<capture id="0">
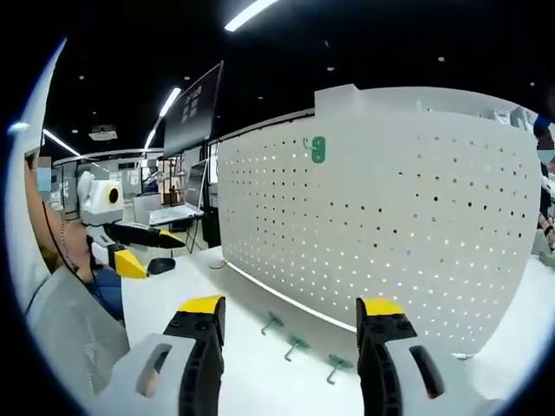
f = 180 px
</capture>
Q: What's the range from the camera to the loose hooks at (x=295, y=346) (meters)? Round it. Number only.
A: 0.25
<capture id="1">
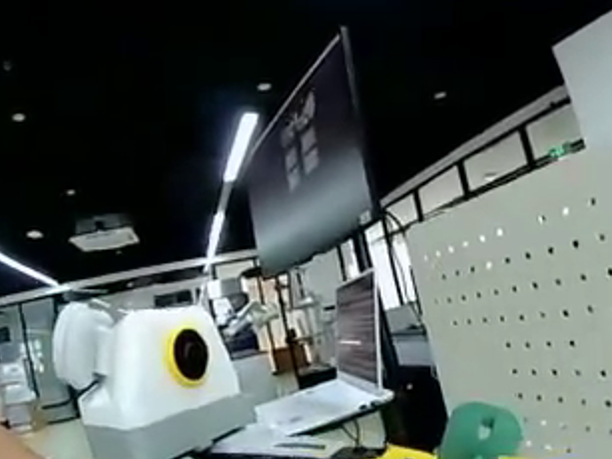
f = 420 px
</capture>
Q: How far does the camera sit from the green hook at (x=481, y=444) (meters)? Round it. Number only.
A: 0.10
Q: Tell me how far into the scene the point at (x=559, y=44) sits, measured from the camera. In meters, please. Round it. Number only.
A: 2.50
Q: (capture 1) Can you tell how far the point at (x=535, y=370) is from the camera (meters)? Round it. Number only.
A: 0.32
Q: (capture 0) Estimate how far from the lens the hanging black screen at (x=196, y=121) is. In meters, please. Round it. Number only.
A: 0.64
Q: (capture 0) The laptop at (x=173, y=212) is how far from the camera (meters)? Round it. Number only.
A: 0.79
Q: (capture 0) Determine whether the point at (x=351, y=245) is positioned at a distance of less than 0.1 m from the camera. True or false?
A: false
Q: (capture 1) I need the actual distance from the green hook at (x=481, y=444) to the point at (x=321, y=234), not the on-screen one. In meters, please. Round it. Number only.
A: 0.70
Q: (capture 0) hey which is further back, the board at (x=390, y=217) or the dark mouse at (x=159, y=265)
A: dark mouse
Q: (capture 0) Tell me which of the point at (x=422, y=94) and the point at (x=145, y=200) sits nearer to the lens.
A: point at (x=422, y=94)
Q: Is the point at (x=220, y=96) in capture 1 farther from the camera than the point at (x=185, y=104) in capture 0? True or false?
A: true
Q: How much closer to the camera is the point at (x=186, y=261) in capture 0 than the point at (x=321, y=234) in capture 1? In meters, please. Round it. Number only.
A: 0.26
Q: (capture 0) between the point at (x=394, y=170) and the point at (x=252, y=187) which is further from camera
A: point at (x=252, y=187)
